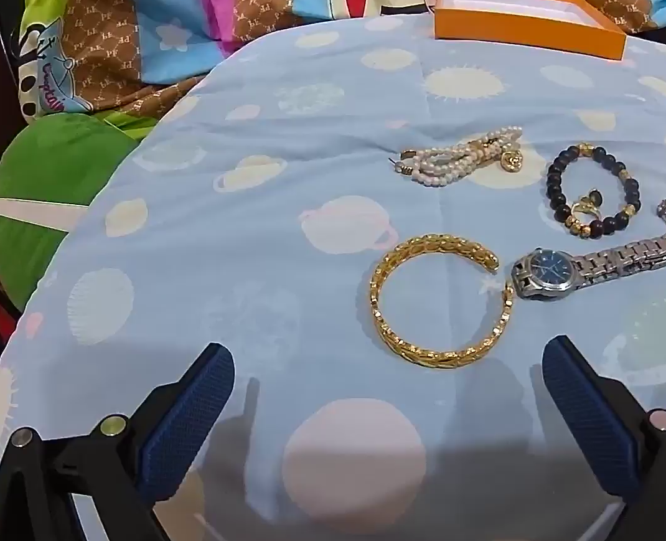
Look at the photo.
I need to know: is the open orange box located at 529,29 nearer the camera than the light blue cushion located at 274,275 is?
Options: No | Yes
No
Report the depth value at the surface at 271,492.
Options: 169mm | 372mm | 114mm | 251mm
114mm
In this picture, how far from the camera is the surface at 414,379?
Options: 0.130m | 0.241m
0.130m
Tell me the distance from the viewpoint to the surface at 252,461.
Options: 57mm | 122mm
122mm
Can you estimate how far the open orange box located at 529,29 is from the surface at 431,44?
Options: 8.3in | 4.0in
4.0in
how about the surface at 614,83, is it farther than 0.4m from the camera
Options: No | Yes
No
